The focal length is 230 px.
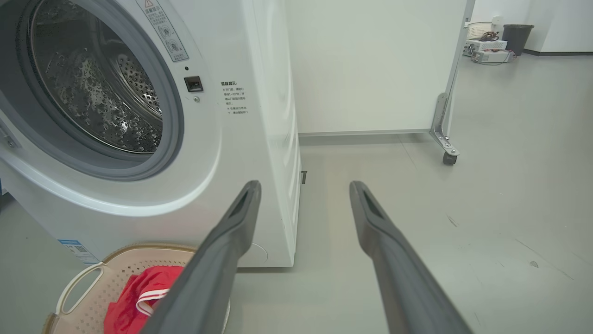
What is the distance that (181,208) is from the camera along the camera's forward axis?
1.332ft

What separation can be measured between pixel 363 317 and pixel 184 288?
1.614ft

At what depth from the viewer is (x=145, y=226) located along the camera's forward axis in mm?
442

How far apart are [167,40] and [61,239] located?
0.545 m

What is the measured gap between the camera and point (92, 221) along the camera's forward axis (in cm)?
44.5

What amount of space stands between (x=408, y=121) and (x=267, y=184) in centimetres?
74.8

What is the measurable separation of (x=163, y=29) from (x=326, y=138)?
2.767 ft

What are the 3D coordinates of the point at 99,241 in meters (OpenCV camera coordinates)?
(-0.427, 0.166, 0.487)

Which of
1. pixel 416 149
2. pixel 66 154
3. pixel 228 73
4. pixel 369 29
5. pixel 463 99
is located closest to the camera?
pixel 228 73

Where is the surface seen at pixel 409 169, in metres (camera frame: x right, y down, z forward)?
(0.415, 0.010, 0.817)

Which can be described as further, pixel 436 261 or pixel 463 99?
pixel 463 99

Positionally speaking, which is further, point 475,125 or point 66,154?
point 475,125

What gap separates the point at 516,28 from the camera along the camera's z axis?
1.982 metres

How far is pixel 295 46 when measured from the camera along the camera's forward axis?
755mm

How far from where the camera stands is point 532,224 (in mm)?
570

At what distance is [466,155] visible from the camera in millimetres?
852

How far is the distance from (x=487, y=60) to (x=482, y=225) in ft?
7.230

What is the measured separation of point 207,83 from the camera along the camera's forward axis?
0.951ft

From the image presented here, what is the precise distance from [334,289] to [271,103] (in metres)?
0.407

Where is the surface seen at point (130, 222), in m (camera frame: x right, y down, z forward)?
(-0.321, 0.110, 0.440)

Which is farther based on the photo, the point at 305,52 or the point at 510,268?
the point at 305,52

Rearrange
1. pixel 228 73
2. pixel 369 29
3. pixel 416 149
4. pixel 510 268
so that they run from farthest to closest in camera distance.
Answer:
pixel 416 149 > pixel 369 29 > pixel 510 268 > pixel 228 73

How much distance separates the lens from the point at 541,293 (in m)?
0.432
